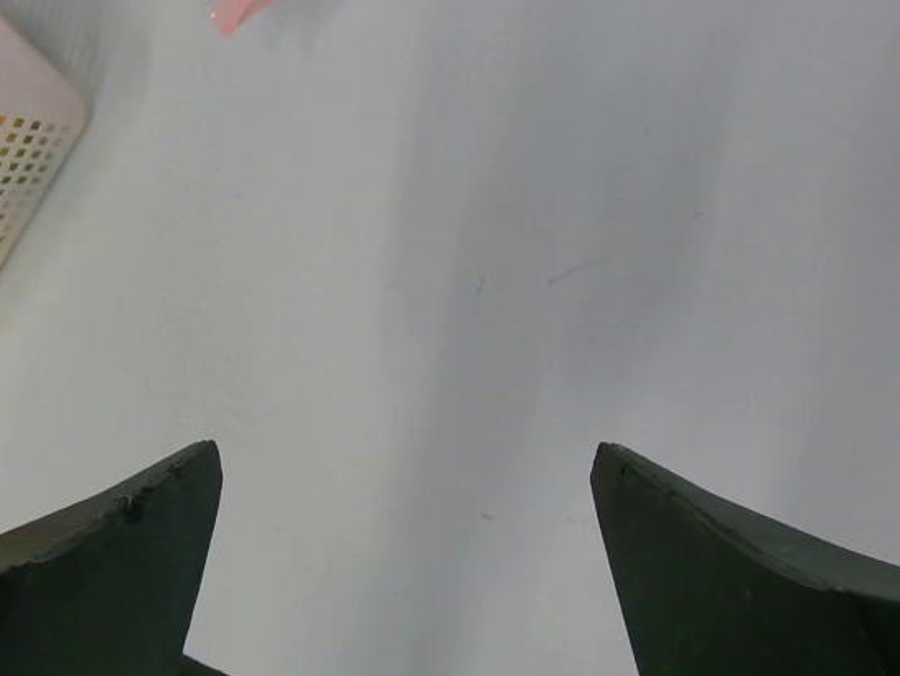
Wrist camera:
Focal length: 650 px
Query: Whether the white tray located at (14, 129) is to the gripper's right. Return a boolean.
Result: False
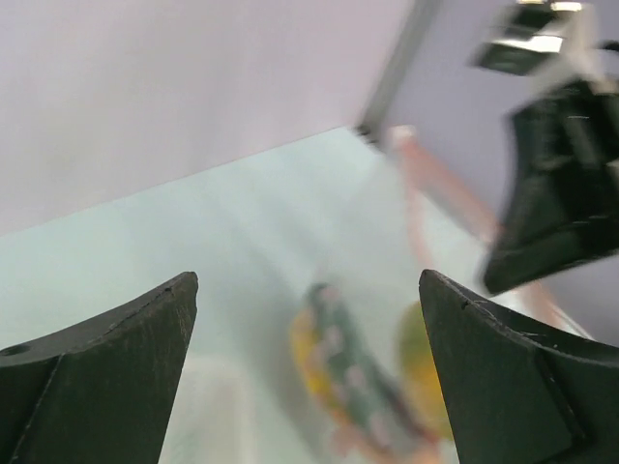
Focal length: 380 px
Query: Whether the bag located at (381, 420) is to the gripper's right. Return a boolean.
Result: True
